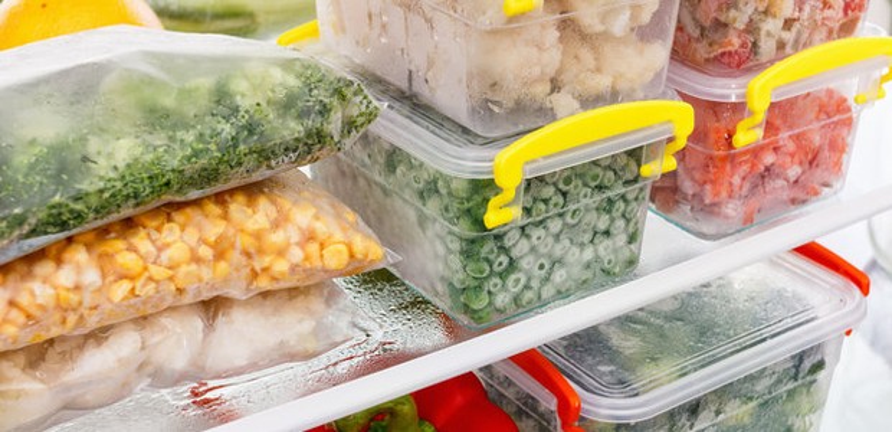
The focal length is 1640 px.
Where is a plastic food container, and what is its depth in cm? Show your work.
Position in the image: (508, 202)
Edge pixels: (315, 179), (672, 164)
Size in the image = sqrt((672 - 315)**2 + (179 - 164)**2) = 357 px
Real size ~ 16.4 cm
Depth = focal length * real size / size in the image = 1640 * 16.4 / 357 = 75.3 cm
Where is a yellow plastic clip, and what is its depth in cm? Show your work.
Position in the image: (584, 137)
Edge pixels: (494, 179), (689, 105)
Size in the image = sqrt((689 - 494)**2 + (179 - 105)**2) = 209 px
Real size ~ 9.3 cm
Depth = focal length * real size / size in the image = 1640 * 9.3 / 209 = 73.0 cm
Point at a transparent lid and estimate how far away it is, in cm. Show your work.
Position in the image: (471, 146)
Edge pixels: (324, 59), (669, 137)
Size in the image = sqrt((669 - 324)**2 + (137 - 59)**2) = 354 px
Real size ~ 16.0 cm
Depth = focal length * real size / size in the image = 1640 * 16.0 / 354 = 74.1 cm
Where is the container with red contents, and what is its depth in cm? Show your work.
Position in the image: (768, 136)
Edge pixels: (659, 213), (889, 46)
Size in the image = sqrt((889 - 659)**2 + (213 - 46)**2) = 284 px
Real size ~ 14.4 cm
Depth = focal length * real size / size in the image = 1640 * 14.4 / 284 = 83.2 cm
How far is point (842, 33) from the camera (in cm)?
83.0
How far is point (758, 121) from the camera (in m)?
0.80
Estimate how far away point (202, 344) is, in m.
0.70
